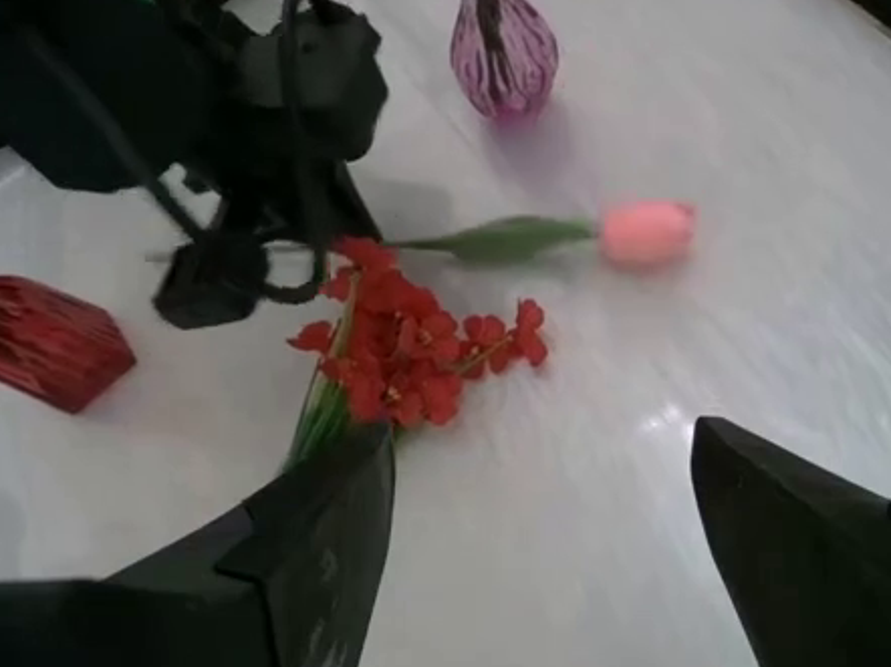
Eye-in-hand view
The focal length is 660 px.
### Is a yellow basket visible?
no

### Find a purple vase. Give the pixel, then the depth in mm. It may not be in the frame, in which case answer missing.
(506,63), 363 mm

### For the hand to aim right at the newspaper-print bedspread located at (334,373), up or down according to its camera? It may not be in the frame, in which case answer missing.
missing

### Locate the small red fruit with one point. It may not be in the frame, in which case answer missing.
missing

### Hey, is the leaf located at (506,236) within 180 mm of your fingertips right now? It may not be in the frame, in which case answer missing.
no

